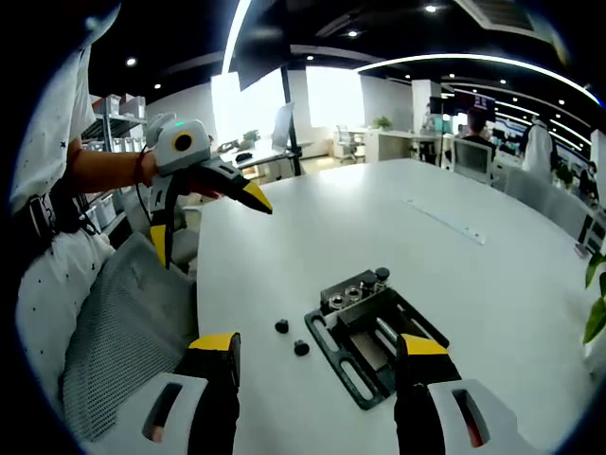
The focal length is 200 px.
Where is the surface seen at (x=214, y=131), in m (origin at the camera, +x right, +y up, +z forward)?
(-2.111, 2.361, 3.439)

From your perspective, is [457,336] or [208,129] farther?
[208,129]

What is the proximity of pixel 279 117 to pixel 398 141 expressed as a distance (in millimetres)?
3549

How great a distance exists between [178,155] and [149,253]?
0.200 m

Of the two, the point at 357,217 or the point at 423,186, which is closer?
the point at 357,217

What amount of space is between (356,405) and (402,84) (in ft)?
23.721

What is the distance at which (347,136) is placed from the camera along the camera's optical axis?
3.978m

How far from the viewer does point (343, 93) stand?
162.12 inches

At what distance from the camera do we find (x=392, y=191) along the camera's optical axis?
25.16 inches

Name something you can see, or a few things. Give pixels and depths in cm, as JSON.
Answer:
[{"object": "stoppers", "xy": [281, 326], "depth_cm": 24.9}]

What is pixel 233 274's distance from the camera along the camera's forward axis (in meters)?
0.360

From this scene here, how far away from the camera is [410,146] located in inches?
145.59

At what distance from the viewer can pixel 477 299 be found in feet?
0.793

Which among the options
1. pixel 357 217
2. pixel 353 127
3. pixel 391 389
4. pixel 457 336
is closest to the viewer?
pixel 391 389

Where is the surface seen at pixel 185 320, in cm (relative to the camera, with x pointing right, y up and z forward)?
(-21.9, -13.4, 27.4)

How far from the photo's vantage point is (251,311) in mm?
285

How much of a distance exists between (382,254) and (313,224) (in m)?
0.189

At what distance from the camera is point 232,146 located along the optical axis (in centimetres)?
298.8
